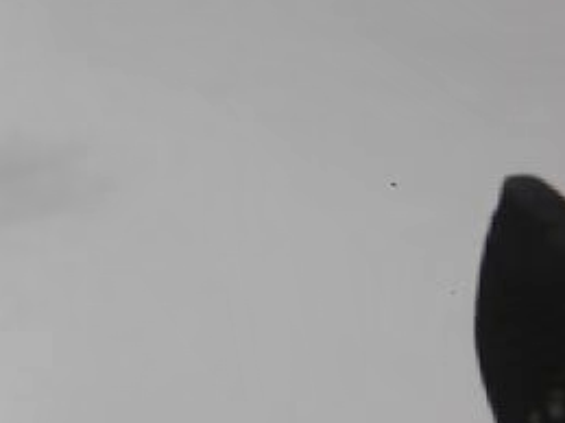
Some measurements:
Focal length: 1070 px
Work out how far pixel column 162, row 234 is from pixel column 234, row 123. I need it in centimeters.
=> around 5.5 cm
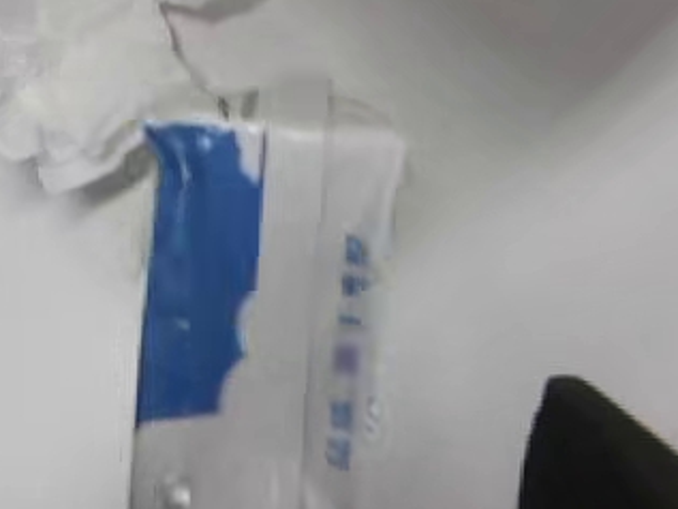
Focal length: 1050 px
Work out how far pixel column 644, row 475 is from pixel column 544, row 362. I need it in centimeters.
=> around 14.9 cm
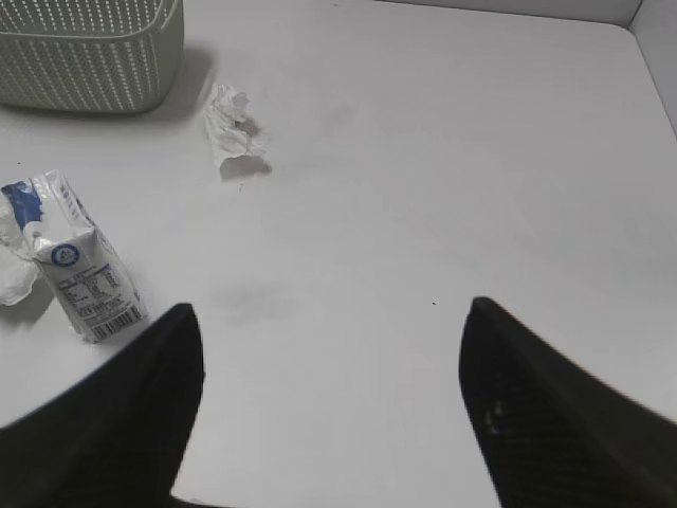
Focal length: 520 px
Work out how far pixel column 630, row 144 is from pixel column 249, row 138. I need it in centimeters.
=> around 36.7 cm
